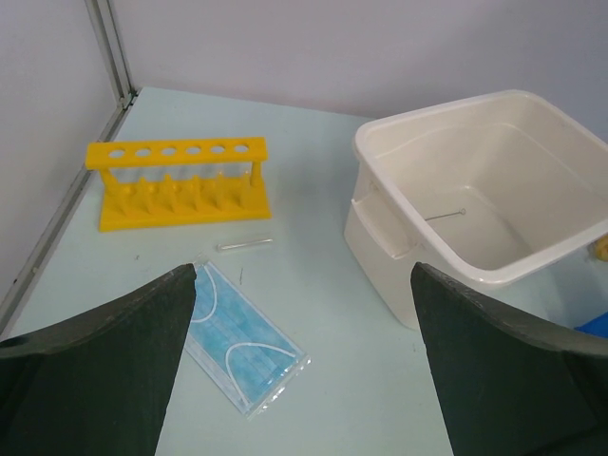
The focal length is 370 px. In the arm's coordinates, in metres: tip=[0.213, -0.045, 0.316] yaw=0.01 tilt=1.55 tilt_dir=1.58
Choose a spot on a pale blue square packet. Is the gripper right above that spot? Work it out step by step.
Pale blue square packet: at (243, 351)
Where the gripper would land: (267, 427)
Gap right in the image ≈ -0.033 m
Gap up in the image ≈ 0.078 m
Image right, in the arm's axes = (cos(yaw), sin(yaw)) = (cos(0.01), sin(0.01)) = (1.000, 0.010)
Image up, in the arm's axes = (-sin(yaw), cos(yaw)) = (-0.010, 1.000)
Move = gap right × image right + gap up × image up = -0.033 × (1.000, 0.010) + 0.078 × (-0.010, 1.000) = (-0.034, 0.078) m
New position = tip + move = (0.213, -0.045) + (-0.034, 0.078) = (0.179, 0.033) m
Distance to move = √((-0.034)² + 0.078²) = 0.085 m
Lined up (within 0.02 m)? 0.085 ≥ 0.02, so no
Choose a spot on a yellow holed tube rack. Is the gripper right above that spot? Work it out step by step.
Yellow holed tube rack: at (144, 203)
Where the gripper would land: (267, 427)
Gap right in the image ≈ -0.191 m
Gap up in the image ≈ 0.275 m
Image right, in the arm's axes = (cos(yaw), sin(yaw)) = (cos(0.01), sin(0.01)) = (1.000, 0.010)
Image up, in the arm's axes = (-sin(yaw), cos(yaw)) = (-0.010, 1.000)
Move = gap right × image right + gap up × image up = -0.191 × (1.000, 0.010) + 0.275 × (-0.010, 1.000) = (-0.194, 0.273) m
New position = tip + move = (0.213, -0.045) + (-0.194, 0.273) = (0.019, 0.228) m
Distance to move = √((-0.194)² + 0.273²) = 0.335 m
Lined up (within 0.02 m)? 0.335 ≥ 0.02, so no
